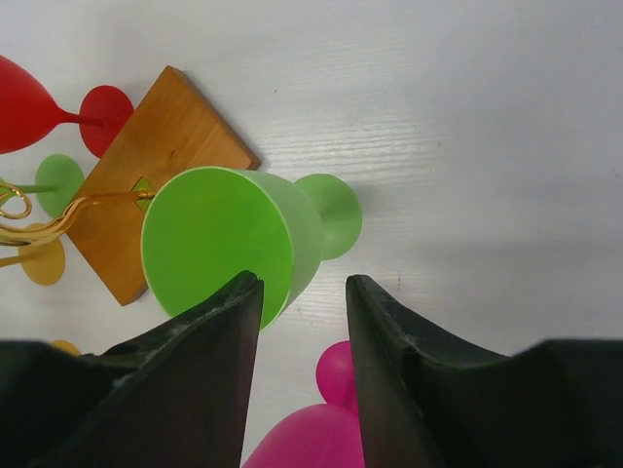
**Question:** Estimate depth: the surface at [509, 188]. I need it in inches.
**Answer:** 11.3 inches

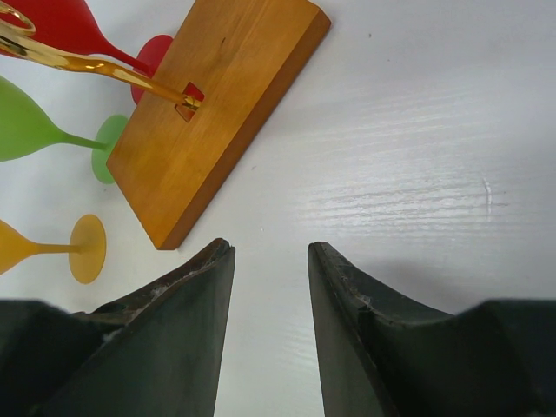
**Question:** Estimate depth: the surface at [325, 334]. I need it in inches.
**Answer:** 4.3 inches

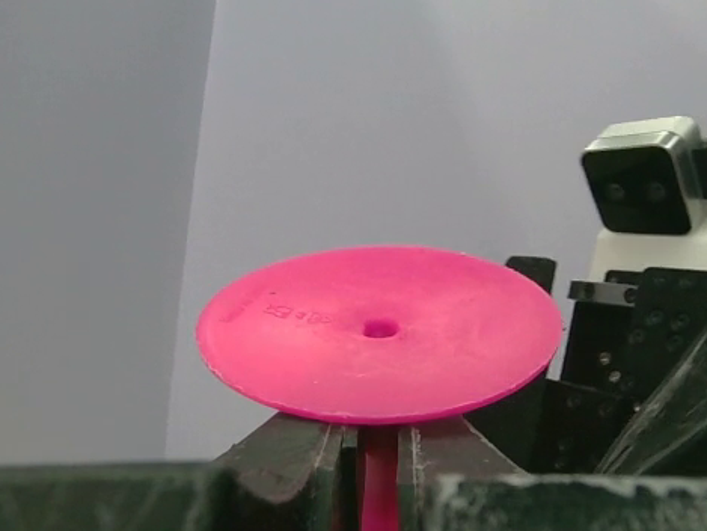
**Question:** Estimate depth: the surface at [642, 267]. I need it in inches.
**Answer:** 9.6 inches

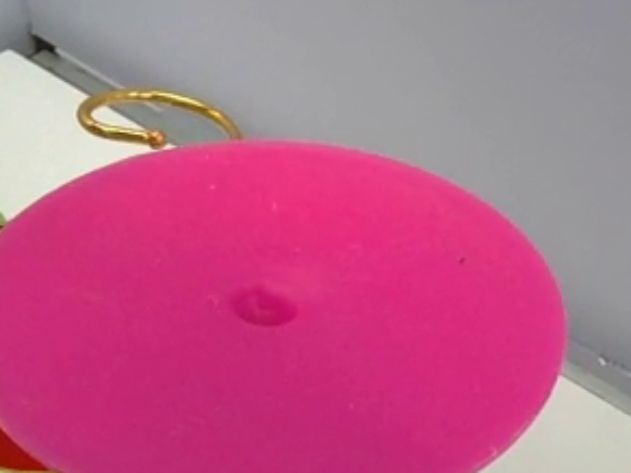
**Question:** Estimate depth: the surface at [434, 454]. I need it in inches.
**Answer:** 3.5 inches

